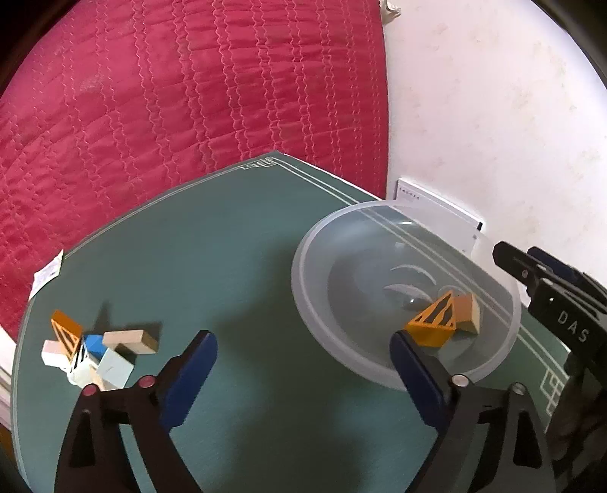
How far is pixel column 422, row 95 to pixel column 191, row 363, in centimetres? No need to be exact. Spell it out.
Ninety-two centimetres.
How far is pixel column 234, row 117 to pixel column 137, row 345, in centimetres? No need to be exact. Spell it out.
Fifty-six centimetres.
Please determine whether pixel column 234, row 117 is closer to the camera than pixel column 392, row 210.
No.
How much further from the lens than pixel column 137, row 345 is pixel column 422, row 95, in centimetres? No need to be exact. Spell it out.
Forty centimetres.
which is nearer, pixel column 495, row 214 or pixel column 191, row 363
Pixel column 191, row 363.
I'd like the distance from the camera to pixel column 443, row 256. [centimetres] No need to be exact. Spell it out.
Twenty-four centimetres.
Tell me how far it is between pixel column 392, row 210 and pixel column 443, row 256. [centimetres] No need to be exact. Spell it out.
Nine centimetres.
